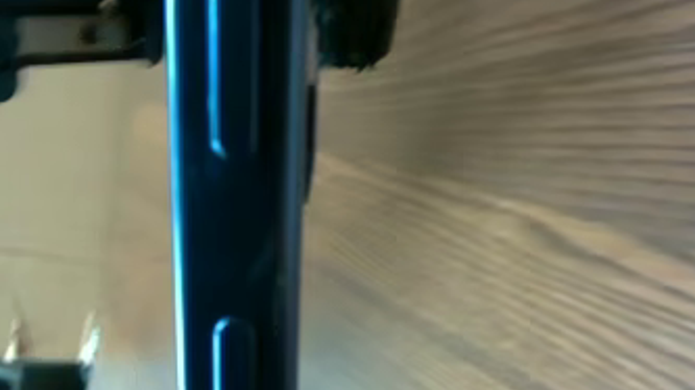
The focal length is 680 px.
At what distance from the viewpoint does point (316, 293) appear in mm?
455

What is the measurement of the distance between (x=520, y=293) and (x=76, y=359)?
31.33 inches

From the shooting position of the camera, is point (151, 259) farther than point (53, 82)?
No

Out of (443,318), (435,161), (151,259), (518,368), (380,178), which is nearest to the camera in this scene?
(518,368)

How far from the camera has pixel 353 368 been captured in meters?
0.41

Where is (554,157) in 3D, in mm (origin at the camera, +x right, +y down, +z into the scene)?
(90, -16, 316)

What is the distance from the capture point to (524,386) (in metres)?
0.31

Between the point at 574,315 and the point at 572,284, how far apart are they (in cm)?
1.3

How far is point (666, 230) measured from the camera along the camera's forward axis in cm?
26.9

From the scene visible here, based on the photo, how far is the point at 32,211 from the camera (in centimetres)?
87.1

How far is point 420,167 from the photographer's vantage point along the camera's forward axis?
1.275 feet

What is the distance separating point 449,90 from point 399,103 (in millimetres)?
42

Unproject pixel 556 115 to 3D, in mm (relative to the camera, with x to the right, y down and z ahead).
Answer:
(91, -34, 321)

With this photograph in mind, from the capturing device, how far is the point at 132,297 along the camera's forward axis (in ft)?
2.56

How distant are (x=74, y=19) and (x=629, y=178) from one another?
0.22 m

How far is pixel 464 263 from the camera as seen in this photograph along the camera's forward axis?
35.0 cm

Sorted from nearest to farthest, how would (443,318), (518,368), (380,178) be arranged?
(518,368)
(443,318)
(380,178)

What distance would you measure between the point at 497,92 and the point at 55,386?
303.5 cm

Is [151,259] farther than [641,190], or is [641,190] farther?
[151,259]

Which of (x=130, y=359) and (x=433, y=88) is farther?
(x=130, y=359)

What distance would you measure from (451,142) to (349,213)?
9.3 centimetres

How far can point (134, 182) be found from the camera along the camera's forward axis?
0.83m

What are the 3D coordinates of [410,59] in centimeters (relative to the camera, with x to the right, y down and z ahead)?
(3.5, -7.8, 41.1)
